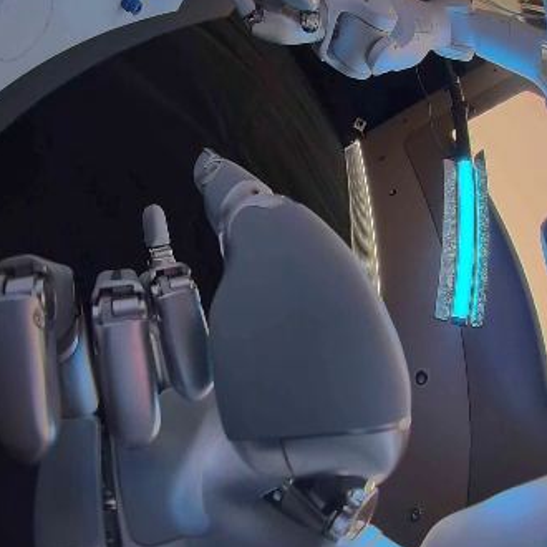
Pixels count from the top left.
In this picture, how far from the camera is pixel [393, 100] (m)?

2.400

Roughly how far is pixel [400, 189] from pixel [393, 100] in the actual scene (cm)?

123.4

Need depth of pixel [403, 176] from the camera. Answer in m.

2.028

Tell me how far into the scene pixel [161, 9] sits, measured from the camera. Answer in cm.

21.9

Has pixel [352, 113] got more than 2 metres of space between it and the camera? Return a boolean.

True

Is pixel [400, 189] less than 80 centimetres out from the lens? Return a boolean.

False

